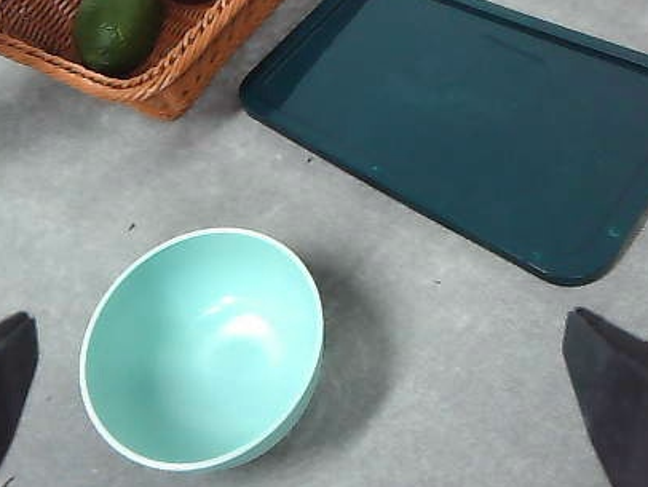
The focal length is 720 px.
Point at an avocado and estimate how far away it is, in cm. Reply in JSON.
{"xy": [118, 18], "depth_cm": 49.0}
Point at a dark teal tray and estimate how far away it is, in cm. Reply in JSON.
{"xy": [533, 134], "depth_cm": 42.9}
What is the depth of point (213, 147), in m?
0.49
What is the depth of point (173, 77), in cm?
45.1
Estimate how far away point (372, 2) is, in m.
0.53
